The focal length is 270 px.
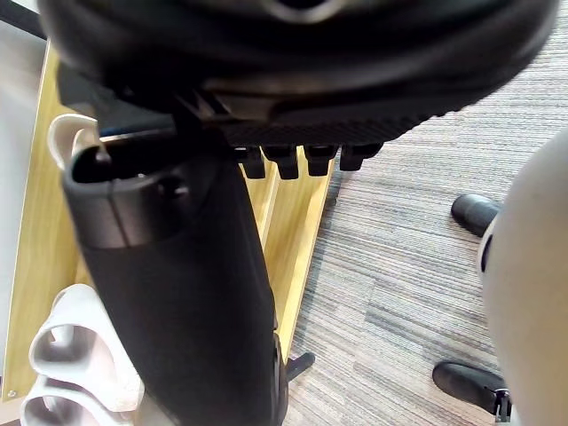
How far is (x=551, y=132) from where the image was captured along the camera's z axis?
450 millimetres

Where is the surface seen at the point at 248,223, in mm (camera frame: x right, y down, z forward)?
(-10, 2, 61)

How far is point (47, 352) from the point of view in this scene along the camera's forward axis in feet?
1.029

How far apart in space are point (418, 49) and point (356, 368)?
26.78 inches

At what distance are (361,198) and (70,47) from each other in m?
0.616

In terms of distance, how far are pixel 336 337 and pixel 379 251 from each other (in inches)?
9.02

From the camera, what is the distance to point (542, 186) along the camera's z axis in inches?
5.27

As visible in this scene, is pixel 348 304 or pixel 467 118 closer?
pixel 467 118

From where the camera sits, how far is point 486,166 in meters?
0.499

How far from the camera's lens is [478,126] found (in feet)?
1.673

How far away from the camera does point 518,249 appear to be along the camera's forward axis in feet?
0.466

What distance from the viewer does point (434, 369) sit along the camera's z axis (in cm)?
51.3

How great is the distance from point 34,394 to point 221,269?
1.422 feet

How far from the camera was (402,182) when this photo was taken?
579mm

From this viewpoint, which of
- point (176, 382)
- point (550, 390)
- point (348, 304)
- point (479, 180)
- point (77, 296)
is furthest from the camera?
point (348, 304)

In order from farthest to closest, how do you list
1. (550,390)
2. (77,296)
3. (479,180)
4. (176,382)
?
(479,180) > (77,296) > (550,390) > (176,382)

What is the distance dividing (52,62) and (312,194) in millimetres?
461

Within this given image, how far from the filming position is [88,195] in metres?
0.043

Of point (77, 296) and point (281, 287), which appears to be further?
point (281, 287)

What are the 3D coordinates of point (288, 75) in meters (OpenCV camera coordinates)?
(0.000, -0.023, 0.044)

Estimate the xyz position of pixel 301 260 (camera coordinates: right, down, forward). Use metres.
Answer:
(0.023, 0.099, 0.595)

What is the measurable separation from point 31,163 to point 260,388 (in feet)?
1.453

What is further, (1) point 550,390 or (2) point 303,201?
(2) point 303,201
